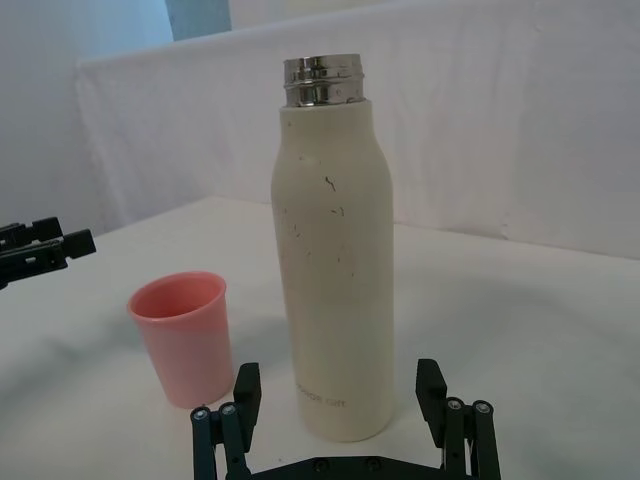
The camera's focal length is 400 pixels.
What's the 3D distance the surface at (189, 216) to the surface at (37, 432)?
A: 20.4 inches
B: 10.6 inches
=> A
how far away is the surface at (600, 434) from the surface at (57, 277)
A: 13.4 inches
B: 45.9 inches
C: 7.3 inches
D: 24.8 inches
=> D
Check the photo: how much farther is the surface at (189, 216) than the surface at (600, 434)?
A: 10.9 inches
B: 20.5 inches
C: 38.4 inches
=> B
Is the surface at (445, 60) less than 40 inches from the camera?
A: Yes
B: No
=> A
